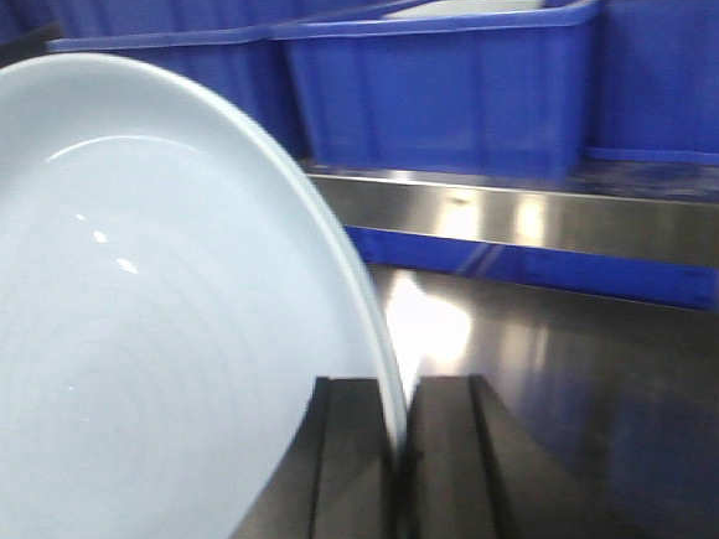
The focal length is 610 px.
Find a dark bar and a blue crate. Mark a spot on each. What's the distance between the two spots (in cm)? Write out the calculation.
Dark bar: at (353, 518), depth ≈ 8.1 cm
Blue crate: at (484, 93), depth ≈ 63.6 cm
Offset across the image ≈ 22.3 cm
Depth offset = 63.6 - 8.1 = 55.5 cm
Distance = √(offset across the image² + depth offset²) = √(22.3² + 55.5²) = 59.8 cm
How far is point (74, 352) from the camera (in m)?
0.161
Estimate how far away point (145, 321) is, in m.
0.155
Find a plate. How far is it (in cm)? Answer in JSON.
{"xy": [182, 283], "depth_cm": 15.1}
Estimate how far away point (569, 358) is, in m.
0.532
